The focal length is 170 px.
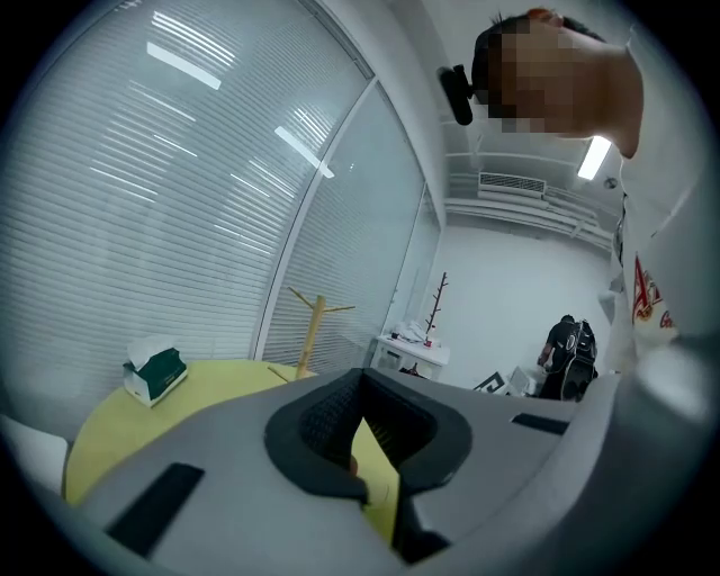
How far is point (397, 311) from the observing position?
166.9 centimetres

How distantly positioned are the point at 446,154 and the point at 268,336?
8.776 feet

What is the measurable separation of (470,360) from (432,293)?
1110 mm

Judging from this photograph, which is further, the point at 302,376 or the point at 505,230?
the point at 505,230

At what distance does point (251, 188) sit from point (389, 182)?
908mm

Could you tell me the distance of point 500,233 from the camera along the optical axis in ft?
6.831

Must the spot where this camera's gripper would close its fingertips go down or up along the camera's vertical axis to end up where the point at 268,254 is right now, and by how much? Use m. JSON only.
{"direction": "up", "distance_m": 0.173}

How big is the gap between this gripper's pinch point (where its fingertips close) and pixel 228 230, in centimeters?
58.9

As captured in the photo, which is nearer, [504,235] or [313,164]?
[313,164]

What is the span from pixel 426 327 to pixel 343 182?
2216mm

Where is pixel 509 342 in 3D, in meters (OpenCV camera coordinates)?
(2.002, 0.752, 1.799)

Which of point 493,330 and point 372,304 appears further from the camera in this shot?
point 493,330

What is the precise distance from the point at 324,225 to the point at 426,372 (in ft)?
8.273

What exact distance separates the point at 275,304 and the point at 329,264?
12.85 inches

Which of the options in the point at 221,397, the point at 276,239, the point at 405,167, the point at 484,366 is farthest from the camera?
the point at 484,366

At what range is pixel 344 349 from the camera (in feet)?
3.623

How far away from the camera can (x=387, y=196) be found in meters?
1.073

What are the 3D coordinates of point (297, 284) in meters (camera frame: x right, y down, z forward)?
(-0.269, -0.013, 0.701)

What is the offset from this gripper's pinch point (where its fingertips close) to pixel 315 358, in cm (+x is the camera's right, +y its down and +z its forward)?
(-26.0, 34.7, 78.3)

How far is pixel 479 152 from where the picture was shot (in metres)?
1.455

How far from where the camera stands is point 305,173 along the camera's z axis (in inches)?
23.38

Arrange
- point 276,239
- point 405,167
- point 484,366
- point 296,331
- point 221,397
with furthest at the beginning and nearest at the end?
point 484,366
point 405,167
point 296,331
point 276,239
point 221,397

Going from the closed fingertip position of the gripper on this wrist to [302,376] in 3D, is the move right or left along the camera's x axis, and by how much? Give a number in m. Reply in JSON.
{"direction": "left", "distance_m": 0.139}

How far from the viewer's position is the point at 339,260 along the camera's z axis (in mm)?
871

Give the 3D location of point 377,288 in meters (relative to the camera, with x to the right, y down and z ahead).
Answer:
(0.125, 0.012, 1.249)

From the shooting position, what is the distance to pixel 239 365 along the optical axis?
48.2 cm

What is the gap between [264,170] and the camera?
0.470 m
